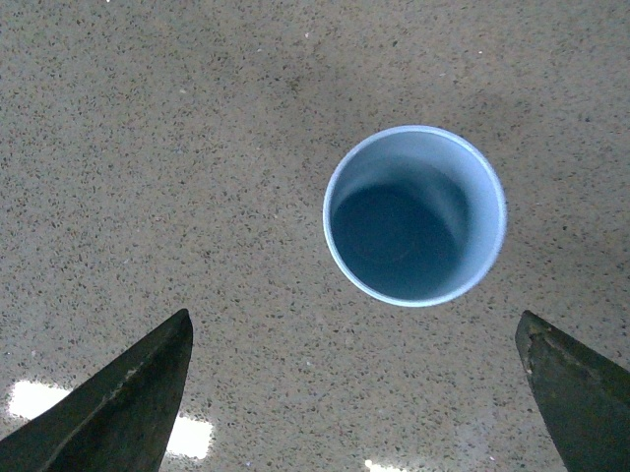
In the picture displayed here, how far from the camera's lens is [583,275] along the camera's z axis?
0.26 metres

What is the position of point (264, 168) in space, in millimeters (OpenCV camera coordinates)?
(-35, -51, 275)

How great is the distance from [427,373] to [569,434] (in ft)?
0.61

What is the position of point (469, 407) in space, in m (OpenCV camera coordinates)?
(0.102, 0.110, 0.258)

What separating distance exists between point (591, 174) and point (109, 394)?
31.2 cm

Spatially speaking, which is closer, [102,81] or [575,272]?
[575,272]

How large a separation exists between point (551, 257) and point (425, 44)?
0.17 metres

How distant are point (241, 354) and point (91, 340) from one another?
10.7cm

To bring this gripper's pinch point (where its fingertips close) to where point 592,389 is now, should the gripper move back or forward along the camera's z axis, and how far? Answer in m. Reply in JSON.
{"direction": "back", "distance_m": 0.026}

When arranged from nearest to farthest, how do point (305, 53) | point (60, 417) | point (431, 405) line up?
point (60, 417)
point (431, 405)
point (305, 53)

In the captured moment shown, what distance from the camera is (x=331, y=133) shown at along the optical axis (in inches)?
10.89

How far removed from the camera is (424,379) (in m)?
0.26

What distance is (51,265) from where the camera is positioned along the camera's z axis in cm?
27.6

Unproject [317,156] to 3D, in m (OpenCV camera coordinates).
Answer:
(0.002, -0.059, 0.275)

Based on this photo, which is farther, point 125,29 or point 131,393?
point 125,29

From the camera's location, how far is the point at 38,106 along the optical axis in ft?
0.94

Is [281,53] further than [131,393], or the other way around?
[281,53]

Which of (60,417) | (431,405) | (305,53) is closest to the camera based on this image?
(60,417)

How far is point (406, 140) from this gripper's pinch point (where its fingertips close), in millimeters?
107

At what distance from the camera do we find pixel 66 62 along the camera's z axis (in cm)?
28.8

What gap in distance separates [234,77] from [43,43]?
0.482ft

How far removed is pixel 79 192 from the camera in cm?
27.8

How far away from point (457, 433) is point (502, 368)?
0.05 metres

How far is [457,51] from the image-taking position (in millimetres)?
280

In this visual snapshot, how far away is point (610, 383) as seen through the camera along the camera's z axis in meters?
0.07

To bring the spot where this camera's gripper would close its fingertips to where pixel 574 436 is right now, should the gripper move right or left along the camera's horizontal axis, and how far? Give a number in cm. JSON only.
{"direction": "right", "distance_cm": 4.5}

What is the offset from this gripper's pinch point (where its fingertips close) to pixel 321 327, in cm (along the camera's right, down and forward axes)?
(-0.4, 3.7, 16.4)
